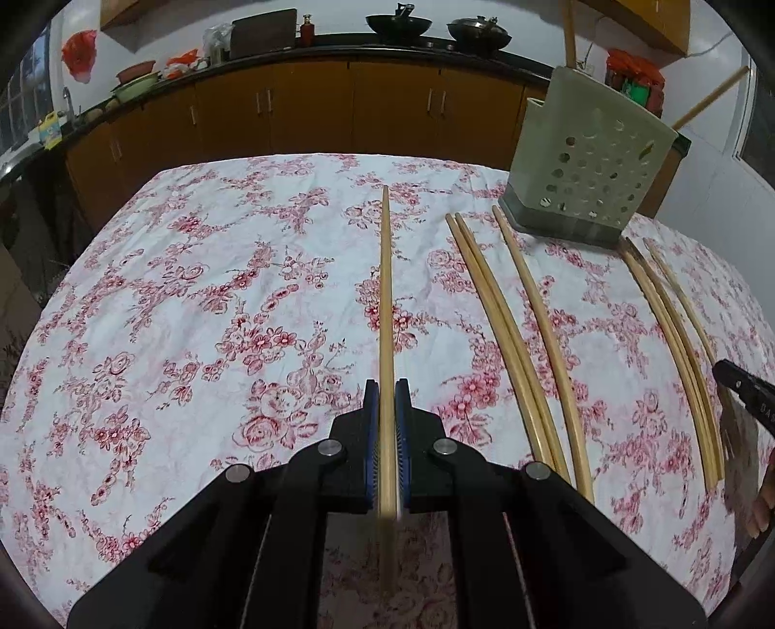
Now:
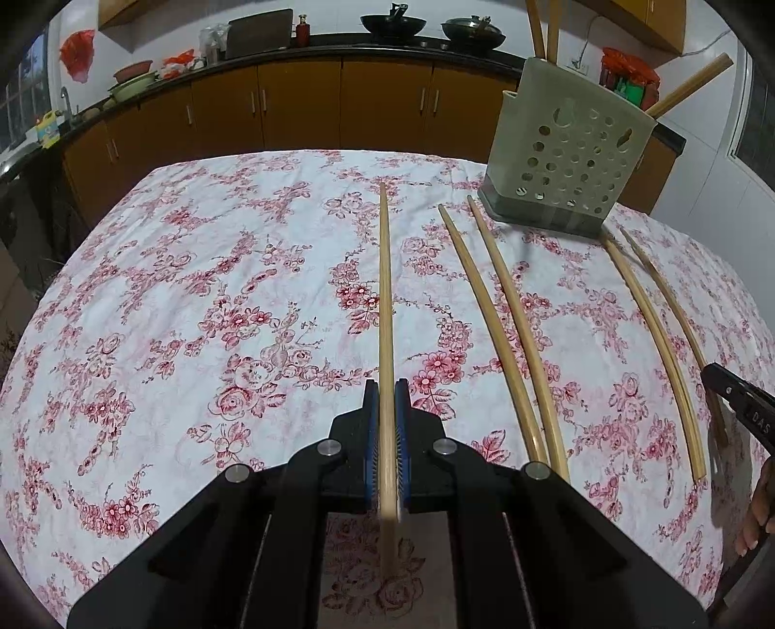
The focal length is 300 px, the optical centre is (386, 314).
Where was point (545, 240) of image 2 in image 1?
[567, 252]
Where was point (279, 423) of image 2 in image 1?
hidden
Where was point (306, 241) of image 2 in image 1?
[328, 254]
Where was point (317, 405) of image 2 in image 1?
hidden
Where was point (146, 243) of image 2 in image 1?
[153, 252]
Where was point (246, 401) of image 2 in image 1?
[274, 432]
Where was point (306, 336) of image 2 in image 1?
[335, 359]
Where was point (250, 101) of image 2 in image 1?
[255, 101]
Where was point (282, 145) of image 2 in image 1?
[291, 148]
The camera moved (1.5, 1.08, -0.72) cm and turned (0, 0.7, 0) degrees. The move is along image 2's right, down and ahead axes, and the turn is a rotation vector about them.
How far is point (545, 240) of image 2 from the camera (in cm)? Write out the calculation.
Match in image 1: (567, 252)
Lens distortion: too large to triangulate
Depth ≈ 23.0 cm
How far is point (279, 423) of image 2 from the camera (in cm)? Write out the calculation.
Match in image 1: hidden, so can't triangulate
Depth ≈ 12.0 cm
